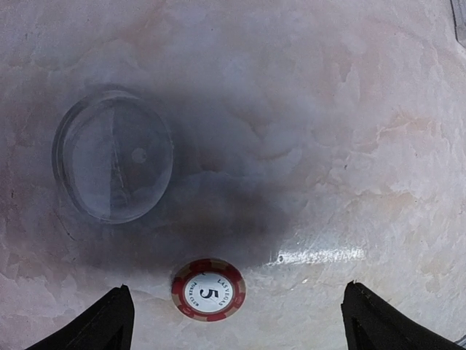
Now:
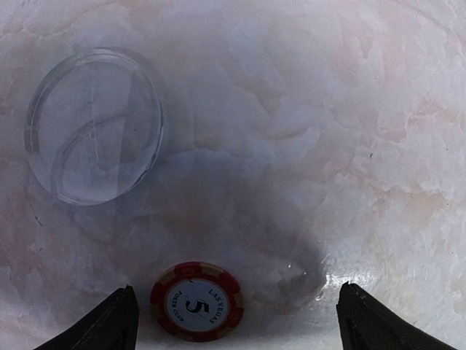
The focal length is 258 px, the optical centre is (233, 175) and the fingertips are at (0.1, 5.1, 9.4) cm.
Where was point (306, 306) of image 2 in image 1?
[295, 288]
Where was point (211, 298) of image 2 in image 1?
[219, 286]
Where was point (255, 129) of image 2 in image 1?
[249, 152]
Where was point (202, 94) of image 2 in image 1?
[203, 125]
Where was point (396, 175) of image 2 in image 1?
[367, 181]
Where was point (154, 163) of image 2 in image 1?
[168, 184]
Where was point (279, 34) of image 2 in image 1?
[268, 66]
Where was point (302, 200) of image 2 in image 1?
[288, 207]
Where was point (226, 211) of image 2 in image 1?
[228, 219]
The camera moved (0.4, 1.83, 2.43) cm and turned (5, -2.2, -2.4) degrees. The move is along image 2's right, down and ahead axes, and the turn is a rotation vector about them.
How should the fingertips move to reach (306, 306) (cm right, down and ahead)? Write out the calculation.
Match in image 1: (295, 288)
Lens distortion: too large to triangulate
Depth ~ 10.5 cm
Right of the camera ~ 3.4 cm
Down from the camera ~ 6.0 cm
Offset = (right, down, depth) - fingertips = (3.4, 6.0, 10.5) - (0.1, 5.1, 9.4) = (3.3, 0.9, 1.1) cm
Would the fingertips close on that exact spot? maybe
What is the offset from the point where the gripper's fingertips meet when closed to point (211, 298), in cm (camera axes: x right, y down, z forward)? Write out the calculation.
Match in image 1: (219, 286)
Lens distortion: large, but it has little effect on this depth
With the camera's turn undone = (219, 286) rotated by (-5, 2.2, 2.4) degrees = (223, 313)
Disparity in y = 313 - 298 = 15 px
Pixels from centre = 313 - 175 = 138 px
Depth = (focal length * move down - pixels from centre * move ahead) / disparity = (258 * 1.83 - 138 * 2.43) / 15 = (472.14 - 335.34) / 15 = 136.8 / 15 = 9.1 cm
Right of the camera ~ -0.9 cm
Down from the camera ~ 4.7 cm
Offset = (right, down, depth) - fingertips = (-0.9, 4.7, 9.1) - (0.1, 5.1, 9.4) = (-1.0, -0.4, -0.3) cm
Would the fingertips close on that exact spot? yes
